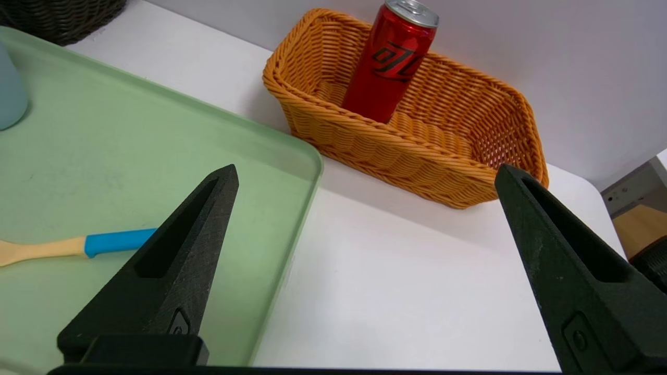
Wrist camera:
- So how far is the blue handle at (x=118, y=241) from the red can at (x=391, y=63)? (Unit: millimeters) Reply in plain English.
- Measured in 3D, the distance from the blue handle at (x=118, y=241) to the red can at (x=391, y=63) is 266 millimeters.
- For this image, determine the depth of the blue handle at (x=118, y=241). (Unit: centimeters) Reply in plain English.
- The estimated depth of the blue handle at (x=118, y=241) from the camera is 24.5 centimeters.
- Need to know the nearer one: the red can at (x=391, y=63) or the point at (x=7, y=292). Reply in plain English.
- Weighing the red can at (x=391, y=63) against the point at (x=7, y=292) for camera distance, the nearer is the point at (x=7, y=292).
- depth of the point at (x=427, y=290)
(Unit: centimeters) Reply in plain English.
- The estimated depth of the point at (x=427, y=290) from the camera is 31.4 centimeters.
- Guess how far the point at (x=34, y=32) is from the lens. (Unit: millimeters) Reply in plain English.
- The depth of the point at (x=34, y=32) is 349 millimeters.
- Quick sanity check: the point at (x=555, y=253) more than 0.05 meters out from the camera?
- yes
